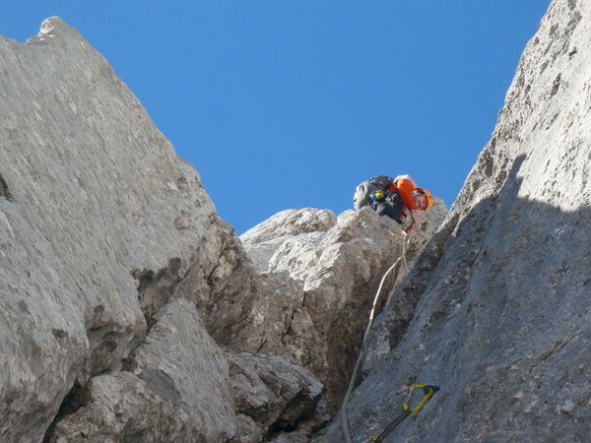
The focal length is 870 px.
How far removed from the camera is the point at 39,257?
717cm

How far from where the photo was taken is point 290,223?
2691 centimetres

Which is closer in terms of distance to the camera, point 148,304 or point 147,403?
point 147,403

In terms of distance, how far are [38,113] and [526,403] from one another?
593 cm

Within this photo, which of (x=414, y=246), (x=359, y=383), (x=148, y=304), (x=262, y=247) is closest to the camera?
(x=148, y=304)

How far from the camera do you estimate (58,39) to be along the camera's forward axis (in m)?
11.7

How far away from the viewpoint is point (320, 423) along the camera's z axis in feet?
42.0

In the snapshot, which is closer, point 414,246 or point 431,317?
point 431,317

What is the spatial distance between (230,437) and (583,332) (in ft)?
16.7

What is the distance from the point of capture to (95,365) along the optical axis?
8810 mm

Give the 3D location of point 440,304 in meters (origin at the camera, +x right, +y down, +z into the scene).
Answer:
(1.94, 1.11, 11.51)

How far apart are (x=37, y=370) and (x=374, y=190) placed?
14225 millimetres

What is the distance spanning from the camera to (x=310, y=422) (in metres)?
12.8

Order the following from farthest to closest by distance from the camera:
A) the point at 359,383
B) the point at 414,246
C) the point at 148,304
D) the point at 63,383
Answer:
1. the point at 414,246
2. the point at 359,383
3. the point at 148,304
4. the point at 63,383

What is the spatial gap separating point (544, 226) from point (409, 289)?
4.27 meters

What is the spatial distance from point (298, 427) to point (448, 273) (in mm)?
3134

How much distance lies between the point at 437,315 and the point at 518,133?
11.9 ft

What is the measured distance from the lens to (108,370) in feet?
30.1

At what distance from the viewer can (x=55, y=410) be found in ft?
24.2

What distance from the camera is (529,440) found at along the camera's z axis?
673 cm

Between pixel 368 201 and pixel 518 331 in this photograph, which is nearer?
pixel 518 331

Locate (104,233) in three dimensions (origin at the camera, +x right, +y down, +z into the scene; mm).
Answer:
(-2115, 137, 9639)

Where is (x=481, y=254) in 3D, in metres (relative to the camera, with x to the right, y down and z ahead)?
(2.36, 0.42, 10.96)
